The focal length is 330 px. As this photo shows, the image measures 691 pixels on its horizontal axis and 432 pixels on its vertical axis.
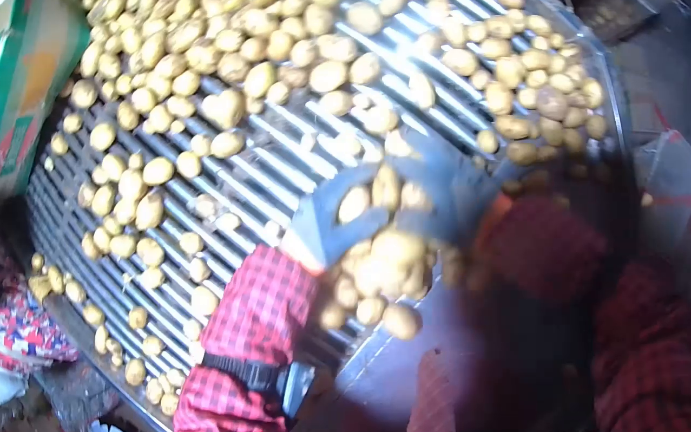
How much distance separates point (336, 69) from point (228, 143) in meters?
0.175

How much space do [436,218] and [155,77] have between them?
0.438 metres

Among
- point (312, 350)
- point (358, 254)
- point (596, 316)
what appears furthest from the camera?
point (312, 350)

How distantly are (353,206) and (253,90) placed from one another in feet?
0.695

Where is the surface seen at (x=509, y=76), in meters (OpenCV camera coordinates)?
(0.219, -0.198, 0.392)

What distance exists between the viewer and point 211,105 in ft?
1.378

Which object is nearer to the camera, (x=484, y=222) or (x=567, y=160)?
(x=484, y=222)

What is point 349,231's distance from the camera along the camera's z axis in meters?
0.350

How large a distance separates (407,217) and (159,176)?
365mm

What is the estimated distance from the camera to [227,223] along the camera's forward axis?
0.476 meters

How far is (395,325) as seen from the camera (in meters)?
0.424

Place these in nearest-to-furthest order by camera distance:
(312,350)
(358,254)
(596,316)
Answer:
(596,316)
(358,254)
(312,350)

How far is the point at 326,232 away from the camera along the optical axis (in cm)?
35.3

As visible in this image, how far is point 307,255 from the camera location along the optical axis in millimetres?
359

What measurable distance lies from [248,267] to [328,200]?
115mm

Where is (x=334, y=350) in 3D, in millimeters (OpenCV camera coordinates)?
(-21, 201, 473)

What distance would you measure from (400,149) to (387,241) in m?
0.118

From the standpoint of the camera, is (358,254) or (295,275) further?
(358,254)

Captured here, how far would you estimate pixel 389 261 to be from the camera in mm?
382

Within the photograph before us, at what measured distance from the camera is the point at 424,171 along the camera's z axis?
368 mm

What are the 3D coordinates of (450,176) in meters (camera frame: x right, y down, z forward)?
(0.113, -0.043, 0.348)

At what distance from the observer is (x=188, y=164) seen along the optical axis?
0.452m

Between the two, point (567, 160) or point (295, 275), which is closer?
point (295, 275)
